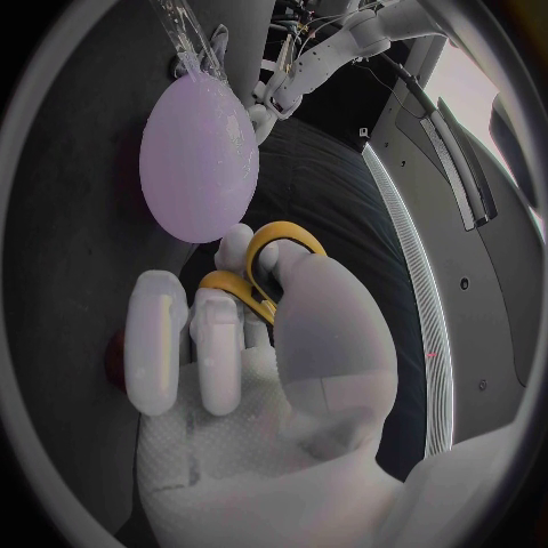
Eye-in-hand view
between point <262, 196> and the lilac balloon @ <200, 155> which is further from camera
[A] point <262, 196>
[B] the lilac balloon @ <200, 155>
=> A
